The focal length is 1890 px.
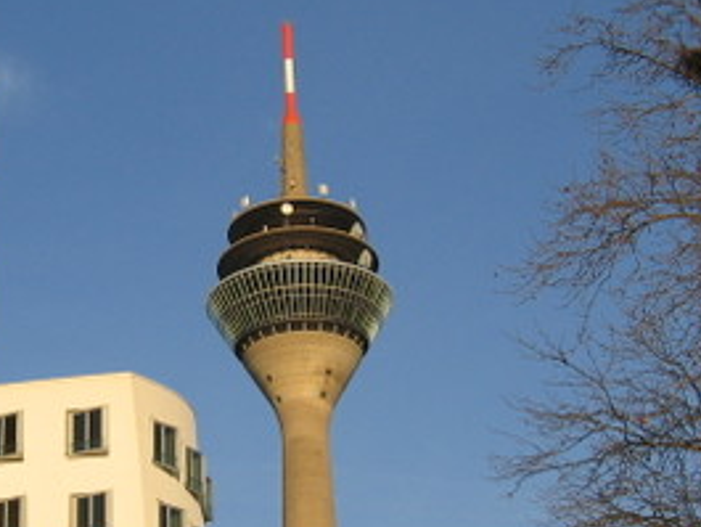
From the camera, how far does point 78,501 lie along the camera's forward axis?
61026mm

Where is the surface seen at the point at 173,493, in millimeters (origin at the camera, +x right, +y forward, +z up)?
(-5887, 62489, -7650)

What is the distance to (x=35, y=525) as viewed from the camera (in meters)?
61.0

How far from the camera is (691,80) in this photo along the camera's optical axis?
50.2 feet

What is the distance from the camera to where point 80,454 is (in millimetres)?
61718

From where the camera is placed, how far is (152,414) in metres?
63.1

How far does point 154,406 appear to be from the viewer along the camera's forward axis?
63476 millimetres

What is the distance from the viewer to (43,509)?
2411 inches

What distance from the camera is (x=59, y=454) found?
6195cm

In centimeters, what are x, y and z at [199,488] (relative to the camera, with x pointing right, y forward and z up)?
(-519, 6476, -774)

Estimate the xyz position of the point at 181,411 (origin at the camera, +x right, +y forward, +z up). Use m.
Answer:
(-5.85, 65.03, -5.12)

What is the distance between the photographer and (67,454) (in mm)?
61873
